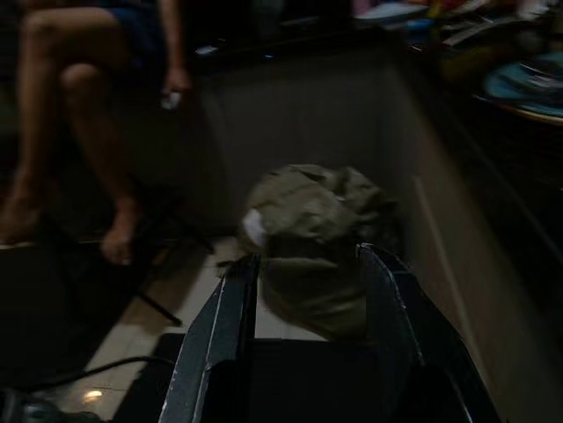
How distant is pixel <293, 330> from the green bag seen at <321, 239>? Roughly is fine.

I'd say 40cm.

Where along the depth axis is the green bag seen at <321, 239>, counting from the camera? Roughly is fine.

Maybe 102cm.

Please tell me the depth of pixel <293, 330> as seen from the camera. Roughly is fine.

Around 124cm.

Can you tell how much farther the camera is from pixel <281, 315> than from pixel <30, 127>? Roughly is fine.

36cm more distance.

